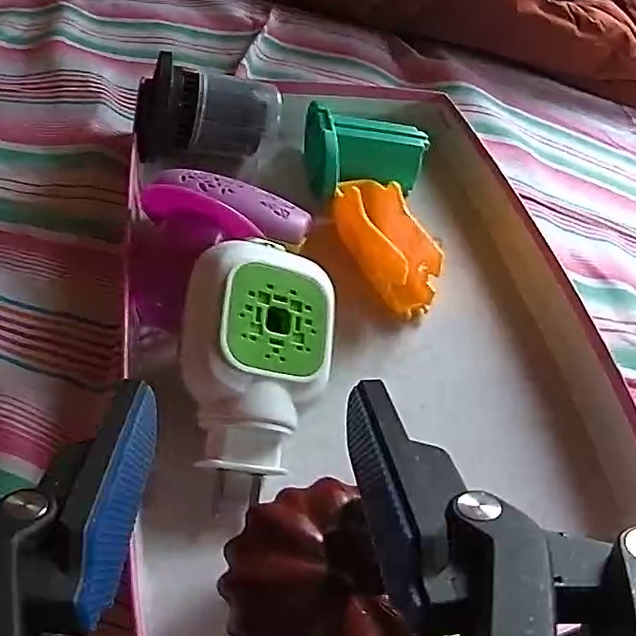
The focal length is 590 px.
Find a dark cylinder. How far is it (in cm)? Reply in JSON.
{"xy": [202, 117], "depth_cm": 28.2}
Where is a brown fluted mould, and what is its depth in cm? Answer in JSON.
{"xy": [311, 596], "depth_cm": 12.8}
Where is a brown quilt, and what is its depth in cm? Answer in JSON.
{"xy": [530, 3], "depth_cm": 43.3}
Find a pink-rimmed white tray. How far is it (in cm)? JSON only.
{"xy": [532, 244], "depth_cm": 26.3}
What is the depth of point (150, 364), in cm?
21.9
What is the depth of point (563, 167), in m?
0.373
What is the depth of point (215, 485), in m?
0.184
